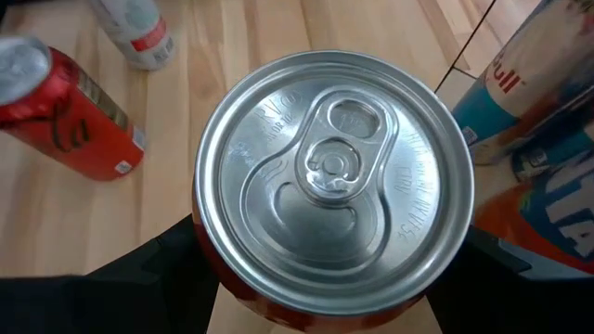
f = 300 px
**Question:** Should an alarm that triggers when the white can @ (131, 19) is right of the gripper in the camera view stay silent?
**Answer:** yes

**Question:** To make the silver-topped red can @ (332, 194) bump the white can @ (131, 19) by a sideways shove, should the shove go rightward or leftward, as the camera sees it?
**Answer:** leftward

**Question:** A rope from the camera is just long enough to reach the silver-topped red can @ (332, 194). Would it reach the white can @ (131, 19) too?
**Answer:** no

